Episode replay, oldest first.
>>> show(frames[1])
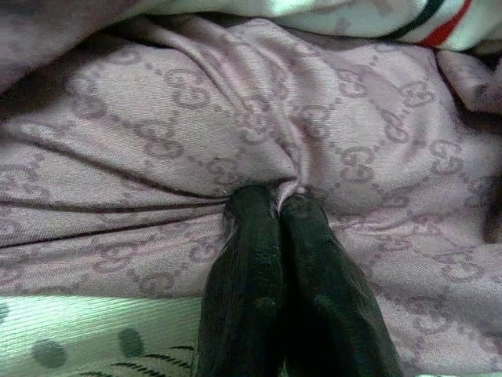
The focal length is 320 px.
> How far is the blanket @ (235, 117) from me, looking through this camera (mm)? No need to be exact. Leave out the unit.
86
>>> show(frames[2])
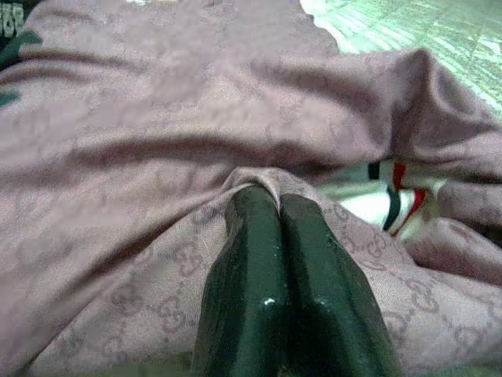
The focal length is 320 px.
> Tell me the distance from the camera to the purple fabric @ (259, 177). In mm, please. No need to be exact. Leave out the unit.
101
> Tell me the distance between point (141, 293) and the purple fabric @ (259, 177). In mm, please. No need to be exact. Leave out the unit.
52
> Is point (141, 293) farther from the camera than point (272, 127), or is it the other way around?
point (272, 127)
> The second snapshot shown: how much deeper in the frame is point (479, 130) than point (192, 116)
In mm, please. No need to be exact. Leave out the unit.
20
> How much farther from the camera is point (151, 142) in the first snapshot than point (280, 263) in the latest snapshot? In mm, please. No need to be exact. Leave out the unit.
20
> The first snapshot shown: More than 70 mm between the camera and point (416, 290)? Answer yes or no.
yes
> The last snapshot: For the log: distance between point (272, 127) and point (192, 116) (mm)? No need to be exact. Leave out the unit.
34
